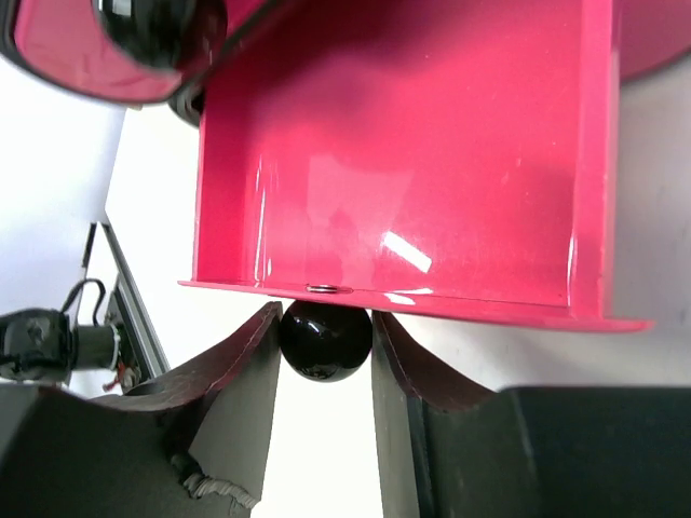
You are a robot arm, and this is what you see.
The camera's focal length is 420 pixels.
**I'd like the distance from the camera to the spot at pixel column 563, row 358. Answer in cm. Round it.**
17 cm

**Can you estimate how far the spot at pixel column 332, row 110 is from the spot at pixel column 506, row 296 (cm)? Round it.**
10 cm

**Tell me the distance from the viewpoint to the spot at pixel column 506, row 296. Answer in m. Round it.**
0.12 m

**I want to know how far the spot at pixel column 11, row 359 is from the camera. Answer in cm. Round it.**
49 cm

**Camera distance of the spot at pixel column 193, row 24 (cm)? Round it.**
10 cm

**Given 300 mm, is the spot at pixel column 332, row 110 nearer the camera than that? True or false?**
true

